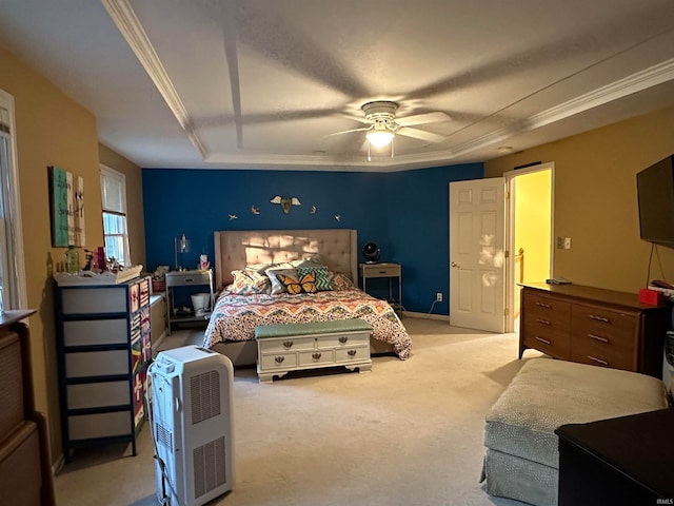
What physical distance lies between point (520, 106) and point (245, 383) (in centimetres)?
347

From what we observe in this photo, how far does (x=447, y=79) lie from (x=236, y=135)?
2.39 metres

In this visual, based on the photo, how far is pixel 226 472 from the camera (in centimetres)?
207

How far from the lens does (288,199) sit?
609cm

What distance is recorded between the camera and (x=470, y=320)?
551cm

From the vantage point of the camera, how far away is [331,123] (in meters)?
3.90

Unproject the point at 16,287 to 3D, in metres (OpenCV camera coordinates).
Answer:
(-1.62, 0.17, 2.00)

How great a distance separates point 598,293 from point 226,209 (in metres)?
4.74

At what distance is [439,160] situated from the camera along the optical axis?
5578 millimetres

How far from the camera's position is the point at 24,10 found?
161 cm

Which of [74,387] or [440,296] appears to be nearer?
[74,387]

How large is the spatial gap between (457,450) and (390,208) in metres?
4.43

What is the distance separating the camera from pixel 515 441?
1981mm

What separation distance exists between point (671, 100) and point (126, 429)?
176 inches

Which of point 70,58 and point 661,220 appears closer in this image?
point 70,58

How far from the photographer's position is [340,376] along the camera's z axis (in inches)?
148

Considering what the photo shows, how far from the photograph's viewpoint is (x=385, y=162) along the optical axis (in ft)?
19.0

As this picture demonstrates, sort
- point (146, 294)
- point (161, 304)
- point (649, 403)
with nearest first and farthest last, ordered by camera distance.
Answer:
point (649, 403) → point (146, 294) → point (161, 304)

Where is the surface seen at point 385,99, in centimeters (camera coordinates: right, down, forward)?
(39, -123, 318)

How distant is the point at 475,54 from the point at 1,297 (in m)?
2.94

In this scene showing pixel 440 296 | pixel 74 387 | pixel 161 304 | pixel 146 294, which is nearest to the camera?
pixel 74 387

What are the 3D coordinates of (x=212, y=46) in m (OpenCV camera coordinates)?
(-0.71, -1.17, 2.26)

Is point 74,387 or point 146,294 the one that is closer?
point 74,387
